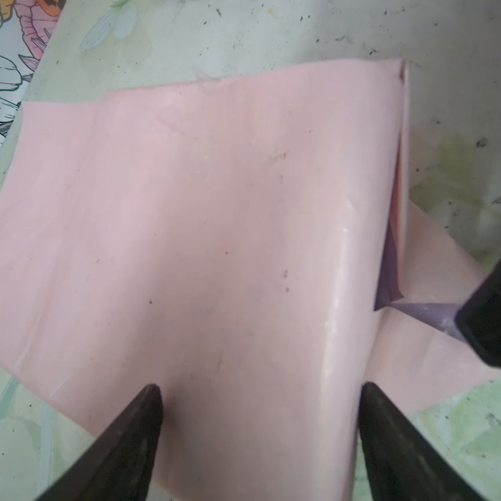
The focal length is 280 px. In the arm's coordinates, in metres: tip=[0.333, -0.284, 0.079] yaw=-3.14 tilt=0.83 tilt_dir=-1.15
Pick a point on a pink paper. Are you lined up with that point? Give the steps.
Pink paper: at (175, 259)
Where the gripper would land if lowered straight down: (259, 403)
Error right in the image ≈ -0.025 m
Error up in the image ≈ 0.045 m
Image right, in the arm's axes = (cos(yaw), sin(yaw)) = (cos(-3.14), sin(-3.14)) = (-1.000, -0.002)
Image up, in the arm's axes = (-sin(yaw), cos(yaw)) = (0.002, -1.000)
Move = error right × image right + error up × image up = -0.025 × (-1.000, -0.002) + 0.045 × (0.002, -1.000) = (0.025, -0.045) m
Target = tip + move = (0.333, -0.284) + (0.025, -0.045) = (0.358, -0.329) m
Length of the move = √(0.025² + (-0.045)²) = 0.051 m
Lined up (within 0.02 m)? 0.051 ≥ 0.02, so no
